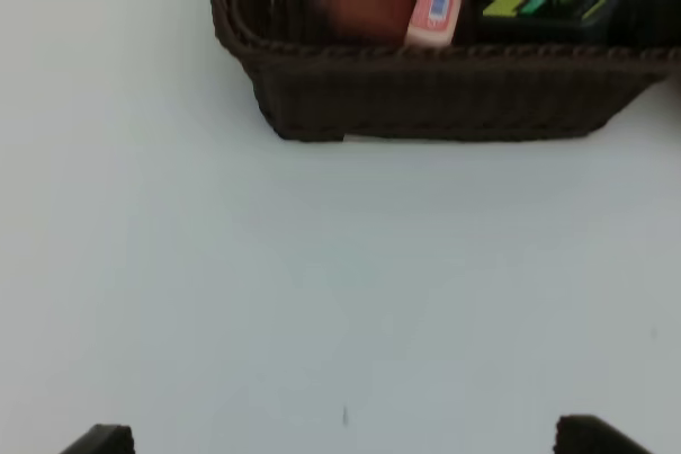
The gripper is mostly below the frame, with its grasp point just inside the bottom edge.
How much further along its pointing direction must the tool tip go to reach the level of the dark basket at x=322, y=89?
Still 31.0 centimetres.
